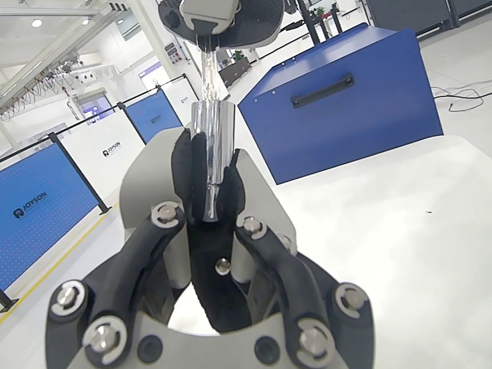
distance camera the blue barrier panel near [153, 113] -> 525.7 cm
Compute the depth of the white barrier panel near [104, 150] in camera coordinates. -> 393.2 cm
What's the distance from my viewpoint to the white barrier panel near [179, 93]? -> 629.5 cm
